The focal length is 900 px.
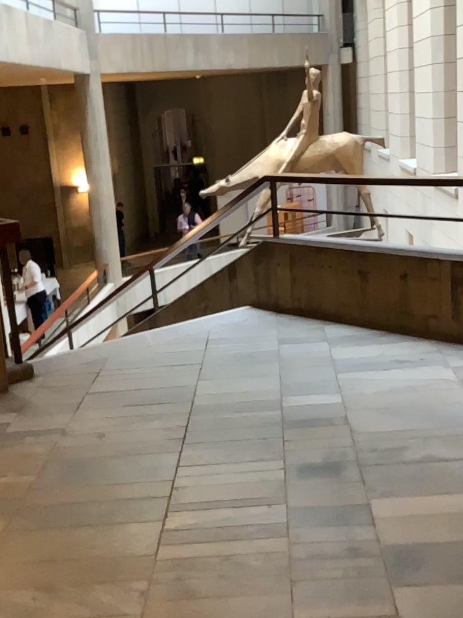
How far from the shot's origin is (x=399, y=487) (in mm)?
3343

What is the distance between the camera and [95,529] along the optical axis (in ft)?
10.4

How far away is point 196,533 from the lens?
3.11 metres

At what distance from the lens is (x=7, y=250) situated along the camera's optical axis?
499 cm

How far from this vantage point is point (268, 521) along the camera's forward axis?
3159mm

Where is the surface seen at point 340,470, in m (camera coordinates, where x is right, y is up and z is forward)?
(0.43, -0.63, 3.53)

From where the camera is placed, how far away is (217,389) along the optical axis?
454cm

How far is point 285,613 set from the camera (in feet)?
8.51

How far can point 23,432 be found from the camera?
4141 millimetres

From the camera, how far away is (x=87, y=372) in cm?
497
